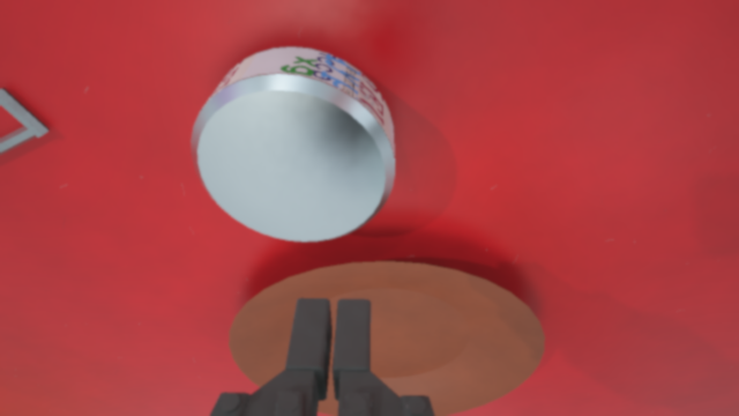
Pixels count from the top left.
forward distance from fingertips along the gripper's axis to the plate seen at (x=412, y=332) = 0.09 m
L/R offset from the jaws to the plate seen at (x=412, y=332) = right by 0.04 m
the can seen at (x=296, y=145) distance along gripper axis = 0.06 m
fingertip approach distance the spot at pixel (x=39, y=110) = 0.09 m
the can seen at (x=296, y=145) side relative to gripper (left/right) = left
